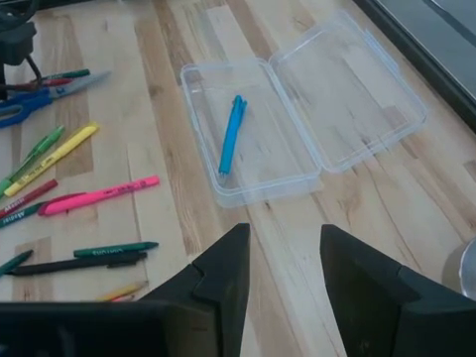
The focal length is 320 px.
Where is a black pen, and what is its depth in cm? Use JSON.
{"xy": [123, 259], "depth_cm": 33.7}
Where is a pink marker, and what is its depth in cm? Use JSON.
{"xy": [72, 201], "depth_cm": 37.0}
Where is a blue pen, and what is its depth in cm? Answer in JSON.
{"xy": [240, 103], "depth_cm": 44.3}
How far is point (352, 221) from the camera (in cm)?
36.6
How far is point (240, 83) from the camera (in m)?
0.486
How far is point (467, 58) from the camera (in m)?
1.764
